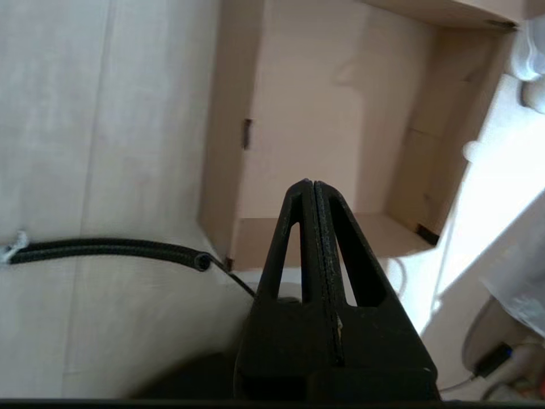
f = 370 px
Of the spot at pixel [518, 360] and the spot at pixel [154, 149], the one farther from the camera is the spot at pixel [518, 360].
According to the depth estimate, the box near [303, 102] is 48.2 cm from the camera.
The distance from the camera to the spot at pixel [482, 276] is 85.3 cm.
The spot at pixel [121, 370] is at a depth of 51.3 cm.
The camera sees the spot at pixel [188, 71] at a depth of 41.6 cm.
